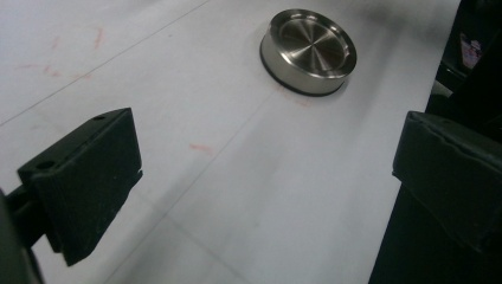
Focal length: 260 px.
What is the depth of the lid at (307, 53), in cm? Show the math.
Actual size ≈ 7.0 cm
Edge pixels: (265, 32), (350, 74)
Size in the image = √((350 − 265)² + (74 − 32)²) = 95 px
Distance = focal length × actual size / size in the image = 260 × 7.0 / 95 = 19.2 cm
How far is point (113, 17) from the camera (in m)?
0.179
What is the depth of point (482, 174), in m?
0.060
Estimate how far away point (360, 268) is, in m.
0.142
